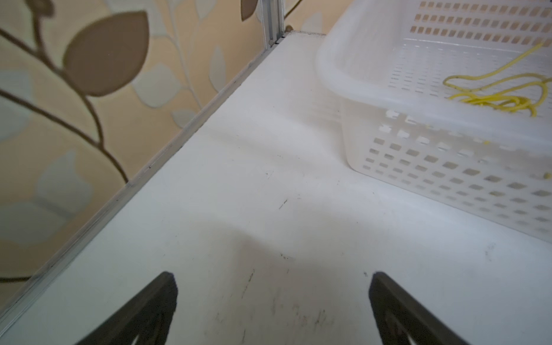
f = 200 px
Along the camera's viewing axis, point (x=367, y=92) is 98 millimeters out.
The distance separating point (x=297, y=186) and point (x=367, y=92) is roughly 111 millimeters.
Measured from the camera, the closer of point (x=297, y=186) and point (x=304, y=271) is point (x=304, y=271).
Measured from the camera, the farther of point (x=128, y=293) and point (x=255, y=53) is point (x=255, y=53).
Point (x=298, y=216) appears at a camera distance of 177 millimeters.
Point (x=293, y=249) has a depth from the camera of 161 millimeters.
